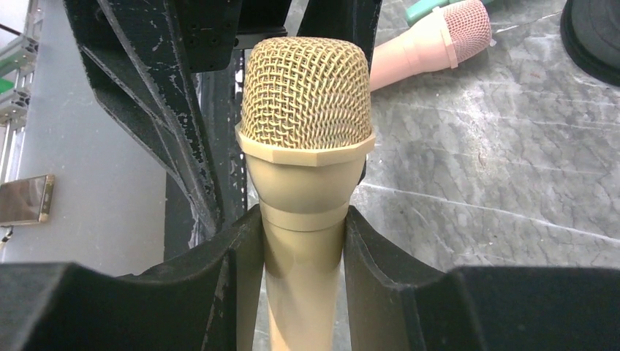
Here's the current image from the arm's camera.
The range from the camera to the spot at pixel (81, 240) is 45 cm.
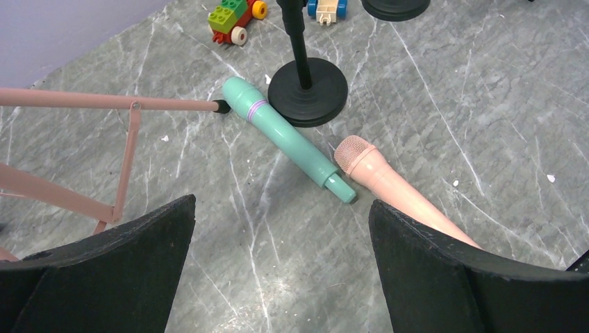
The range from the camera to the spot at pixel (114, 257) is 8 cm.
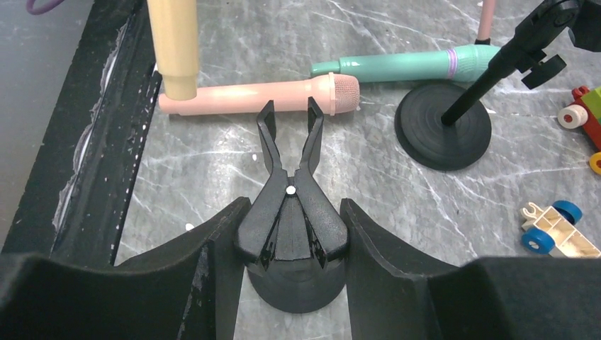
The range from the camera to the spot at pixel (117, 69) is 40 cm.
